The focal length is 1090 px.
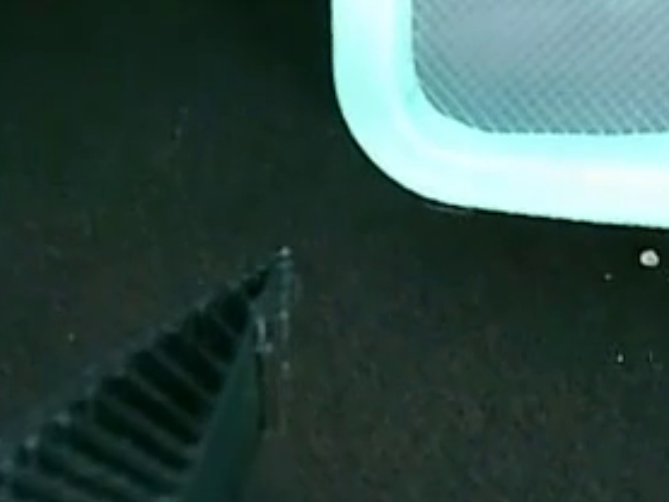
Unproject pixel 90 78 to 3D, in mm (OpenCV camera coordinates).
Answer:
(-50, -36, 225)

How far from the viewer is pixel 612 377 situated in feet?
0.758

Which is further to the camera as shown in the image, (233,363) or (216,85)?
(216,85)

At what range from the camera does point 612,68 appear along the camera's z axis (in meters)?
0.214

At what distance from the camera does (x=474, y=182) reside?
205mm

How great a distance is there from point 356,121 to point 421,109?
0.049 ft

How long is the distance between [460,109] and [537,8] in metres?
0.026

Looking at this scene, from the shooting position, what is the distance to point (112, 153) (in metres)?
0.228

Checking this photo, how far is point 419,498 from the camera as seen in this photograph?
24.3 centimetres

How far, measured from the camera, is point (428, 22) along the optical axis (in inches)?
8.46

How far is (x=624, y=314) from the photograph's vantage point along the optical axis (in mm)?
227

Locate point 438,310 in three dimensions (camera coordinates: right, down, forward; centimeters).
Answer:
(2.2, 1.2, 23.1)

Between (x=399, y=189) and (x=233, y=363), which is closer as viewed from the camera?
(x=233, y=363)

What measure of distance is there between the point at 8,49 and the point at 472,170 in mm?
99

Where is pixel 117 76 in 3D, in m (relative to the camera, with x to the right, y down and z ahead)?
(-0.045, -0.036, 0.224)

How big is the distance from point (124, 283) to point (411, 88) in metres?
0.075

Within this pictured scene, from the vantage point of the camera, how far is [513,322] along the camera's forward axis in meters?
0.230

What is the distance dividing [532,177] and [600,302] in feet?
0.126

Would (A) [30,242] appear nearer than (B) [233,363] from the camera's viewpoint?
No

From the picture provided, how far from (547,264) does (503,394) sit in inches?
1.18

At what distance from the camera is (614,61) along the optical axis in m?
0.213
